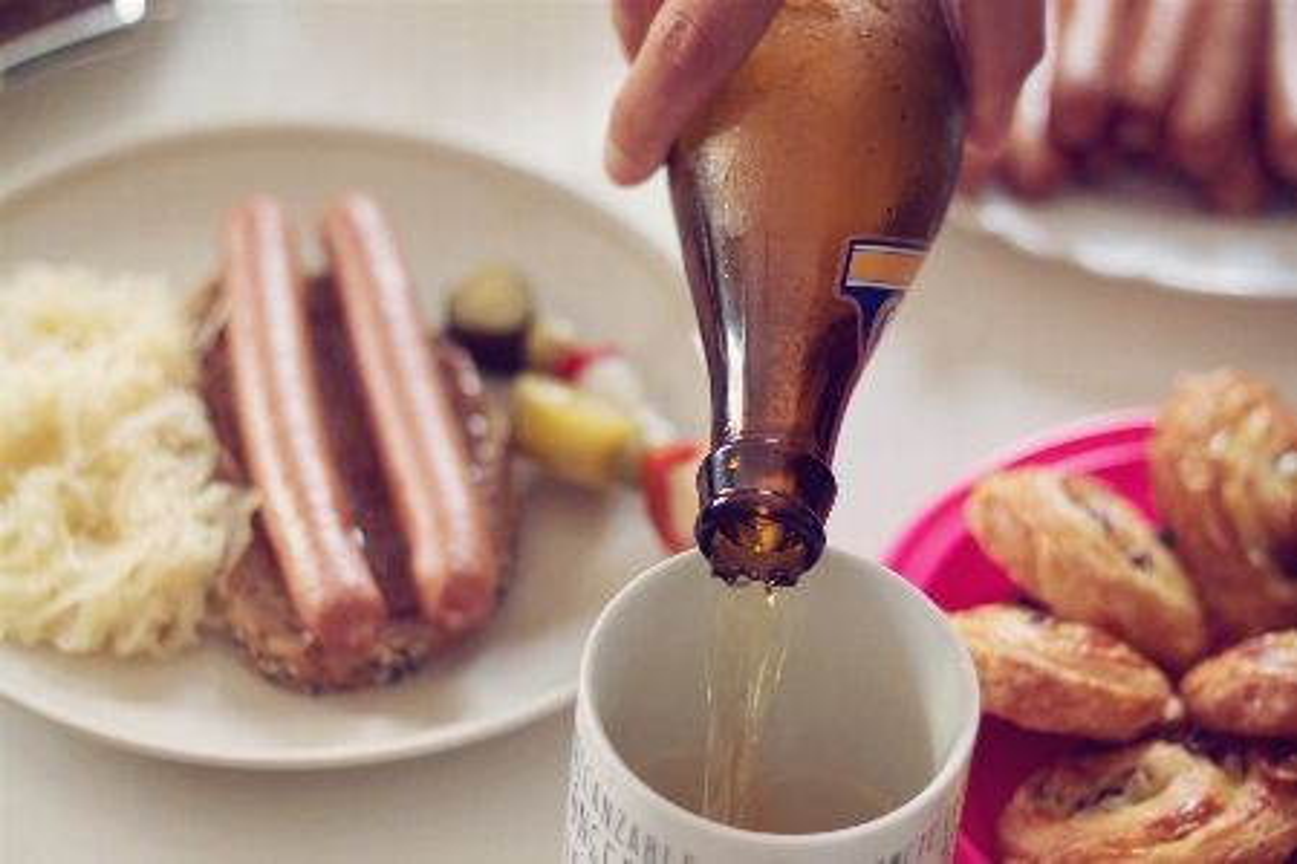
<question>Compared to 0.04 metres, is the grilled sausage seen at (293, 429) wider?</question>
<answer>nope</answer>
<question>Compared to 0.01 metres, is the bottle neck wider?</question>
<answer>yep</answer>
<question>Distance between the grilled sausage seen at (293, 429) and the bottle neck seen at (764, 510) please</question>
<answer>roughly 0.255 metres</answer>
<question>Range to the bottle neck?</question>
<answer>roughly 0.439 metres</answer>
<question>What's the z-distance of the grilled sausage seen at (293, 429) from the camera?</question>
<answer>roughly 0.654 metres</answer>
